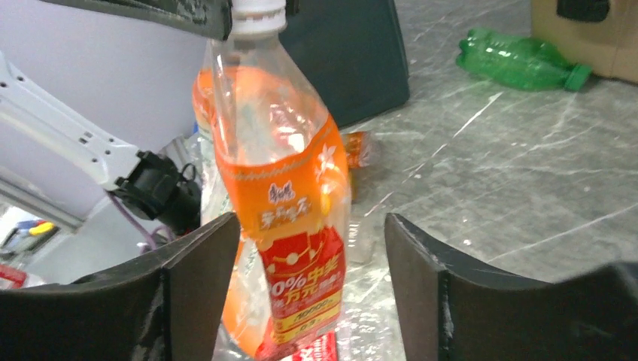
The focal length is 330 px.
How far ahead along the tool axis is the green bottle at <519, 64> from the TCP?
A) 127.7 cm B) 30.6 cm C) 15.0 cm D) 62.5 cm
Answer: B)
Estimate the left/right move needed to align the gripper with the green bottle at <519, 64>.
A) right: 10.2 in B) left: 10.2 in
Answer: A)
